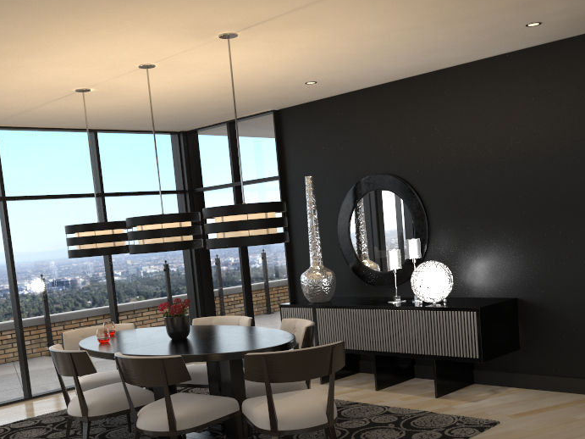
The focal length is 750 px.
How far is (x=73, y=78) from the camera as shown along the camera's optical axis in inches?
225

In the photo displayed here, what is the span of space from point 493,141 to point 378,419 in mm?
2492

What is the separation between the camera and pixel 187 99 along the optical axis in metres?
6.99

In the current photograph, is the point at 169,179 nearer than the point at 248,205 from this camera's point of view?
No

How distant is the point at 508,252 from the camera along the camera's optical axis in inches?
245

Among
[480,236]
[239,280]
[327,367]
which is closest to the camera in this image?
[327,367]

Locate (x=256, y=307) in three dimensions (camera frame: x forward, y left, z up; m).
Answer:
(8.44, 0.41, -0.99)

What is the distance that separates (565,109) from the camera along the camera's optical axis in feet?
19.2

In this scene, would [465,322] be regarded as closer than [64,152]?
Yes

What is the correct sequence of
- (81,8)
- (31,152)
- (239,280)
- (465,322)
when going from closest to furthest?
(81,8) → (465,322) → (31,152) → (239,280)

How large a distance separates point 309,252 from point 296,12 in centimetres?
365

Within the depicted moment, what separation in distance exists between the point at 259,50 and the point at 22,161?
347cm

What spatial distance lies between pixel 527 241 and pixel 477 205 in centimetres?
56

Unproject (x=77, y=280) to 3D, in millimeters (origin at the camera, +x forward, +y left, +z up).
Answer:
(7994, 2302, -649)

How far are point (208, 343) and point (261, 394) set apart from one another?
1.78 ft

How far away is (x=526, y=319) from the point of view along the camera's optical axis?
6.12 meters

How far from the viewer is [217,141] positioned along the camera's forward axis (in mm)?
8726

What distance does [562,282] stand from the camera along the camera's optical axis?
590 cm

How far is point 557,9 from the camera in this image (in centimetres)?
499

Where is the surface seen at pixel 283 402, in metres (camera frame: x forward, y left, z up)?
(4.53, 0.06, -1.13)

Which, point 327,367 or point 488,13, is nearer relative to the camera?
point 327,367

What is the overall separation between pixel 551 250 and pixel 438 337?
112 cm

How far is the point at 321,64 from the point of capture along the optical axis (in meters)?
6.01
